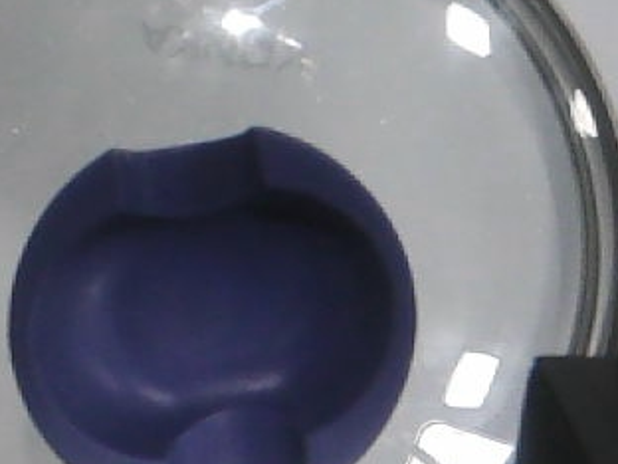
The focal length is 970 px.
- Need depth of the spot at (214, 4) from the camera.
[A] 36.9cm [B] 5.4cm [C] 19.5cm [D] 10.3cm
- C
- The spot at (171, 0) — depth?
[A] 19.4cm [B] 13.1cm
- A
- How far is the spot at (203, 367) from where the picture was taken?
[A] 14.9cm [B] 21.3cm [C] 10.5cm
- A
